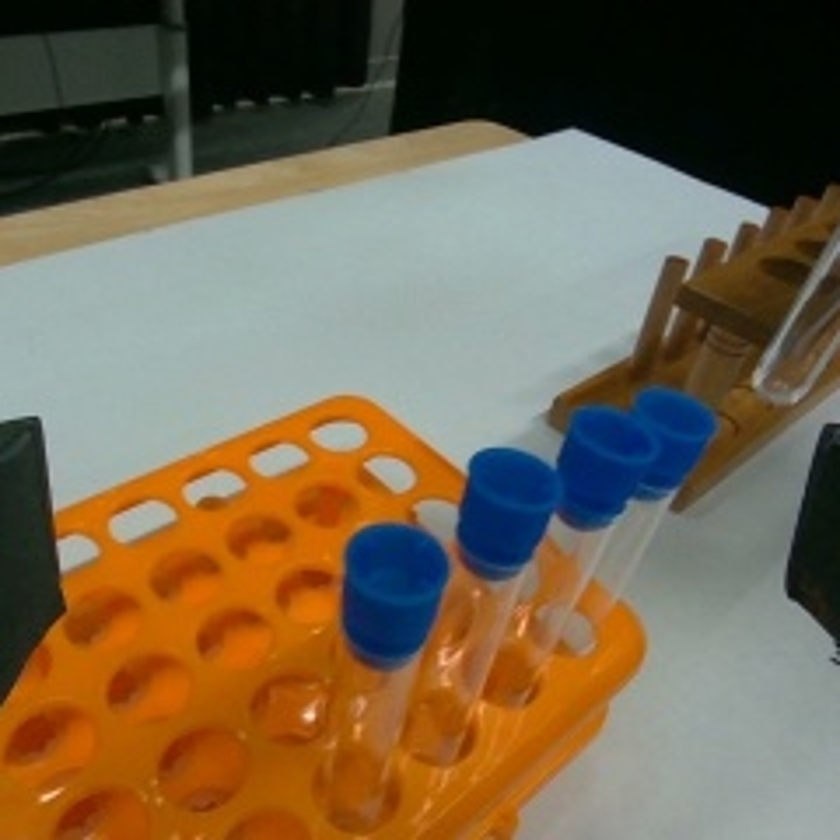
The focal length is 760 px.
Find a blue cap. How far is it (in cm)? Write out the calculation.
Location: (393, 551)
Edges: (395, 523), (395, 666)
Apparent size = 666 - 523 = 143 px
Real size ≈ 2.2 cm
Distance = focal length × real size / apparent size = 760 × 2.2 / 143 = 11.7 cm
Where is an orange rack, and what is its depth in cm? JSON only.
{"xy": [155, 740], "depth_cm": 15.7}
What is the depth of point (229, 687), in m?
0.17
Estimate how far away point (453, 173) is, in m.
0.55
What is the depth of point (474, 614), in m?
0.14
